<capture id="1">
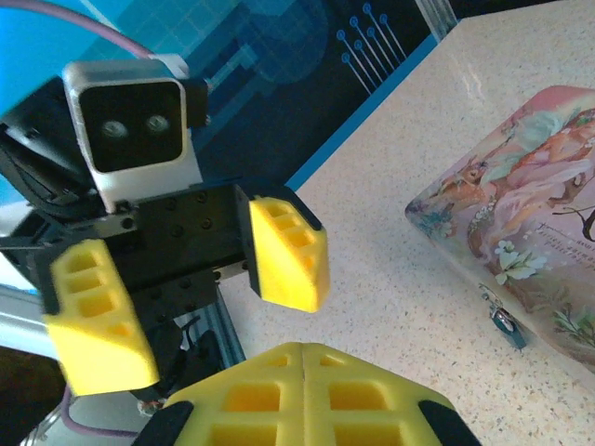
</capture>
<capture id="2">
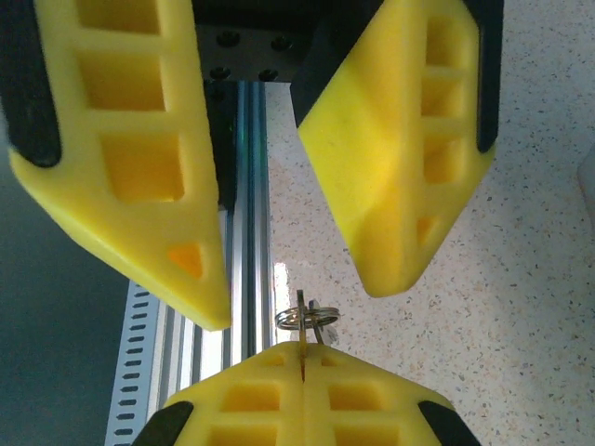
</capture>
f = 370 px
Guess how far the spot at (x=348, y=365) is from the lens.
about 7.6 centimeters
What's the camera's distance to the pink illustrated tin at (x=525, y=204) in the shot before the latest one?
about 26.9 centimeters
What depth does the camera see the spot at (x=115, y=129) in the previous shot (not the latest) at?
about 15.1 centimeters
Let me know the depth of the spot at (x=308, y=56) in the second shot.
about 10.9 centimeters
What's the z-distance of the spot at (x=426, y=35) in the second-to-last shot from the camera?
about 79.2 centimeters
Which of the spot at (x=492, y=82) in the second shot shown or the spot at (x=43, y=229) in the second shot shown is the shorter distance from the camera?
the spot at (x=492, y=82) in the second shot shown
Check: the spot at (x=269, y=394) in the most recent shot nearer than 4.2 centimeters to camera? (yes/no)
no
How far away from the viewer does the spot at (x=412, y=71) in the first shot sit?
about 73.0 centimeters
